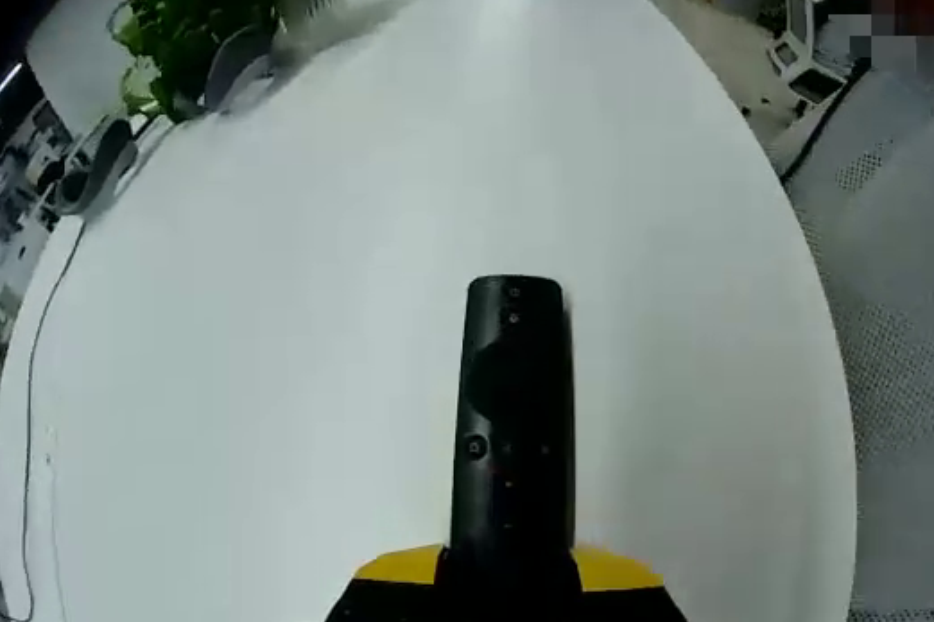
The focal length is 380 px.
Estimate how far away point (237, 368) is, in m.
0.153
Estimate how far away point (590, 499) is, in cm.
13.1
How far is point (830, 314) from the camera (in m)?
0.155
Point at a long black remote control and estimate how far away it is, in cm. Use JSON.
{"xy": [513, 513], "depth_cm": 10.7}
